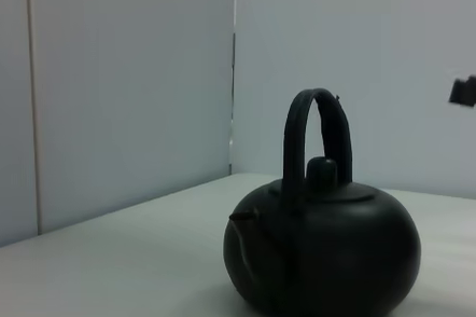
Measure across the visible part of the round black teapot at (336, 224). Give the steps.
Physical span ≈ 11.4 cm
Edges: (264, 185), (418, 269)
Span in the image = √((418 - 264)² + (269 - 185)²) = 175 px
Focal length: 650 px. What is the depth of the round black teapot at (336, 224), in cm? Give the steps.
Depth = focal length · physical span / span in the image = 650 · 11.4 / 175 = 42.3 cm
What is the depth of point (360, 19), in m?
0.851
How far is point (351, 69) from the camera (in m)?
0.870
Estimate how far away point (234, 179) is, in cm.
93.9
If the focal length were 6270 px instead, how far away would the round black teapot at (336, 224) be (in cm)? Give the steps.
Depth = focal length · physical span / span in the image = 6270 · 11.4 / 175 = 408.4 cm
